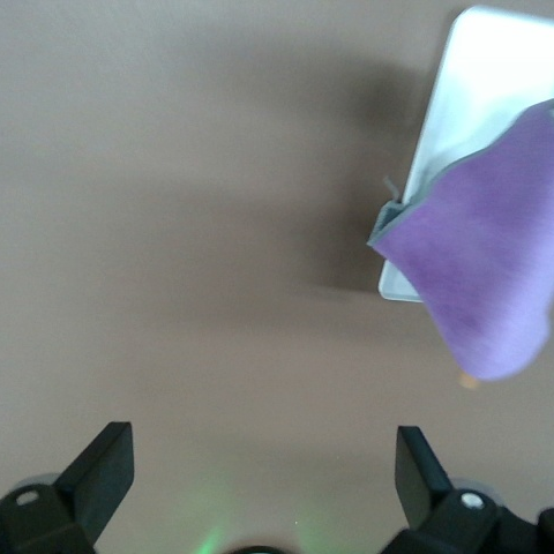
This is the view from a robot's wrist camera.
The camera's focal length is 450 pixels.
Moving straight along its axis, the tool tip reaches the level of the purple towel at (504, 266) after 123 mm.
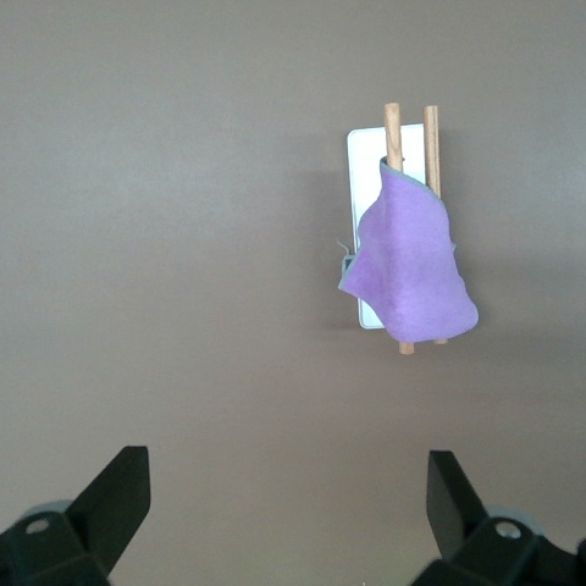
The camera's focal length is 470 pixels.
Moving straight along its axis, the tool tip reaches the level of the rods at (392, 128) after 288 mm.
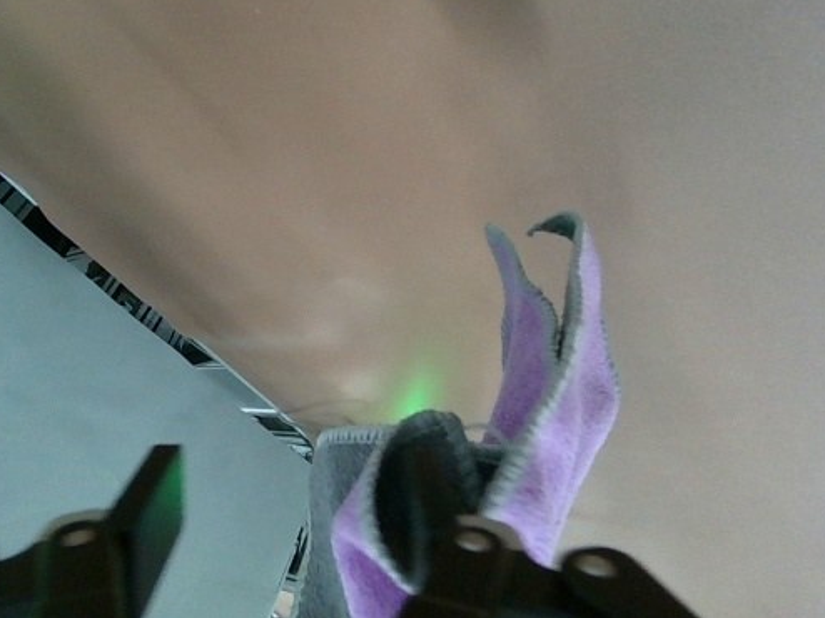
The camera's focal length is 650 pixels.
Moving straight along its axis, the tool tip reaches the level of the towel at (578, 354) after 27 mm.
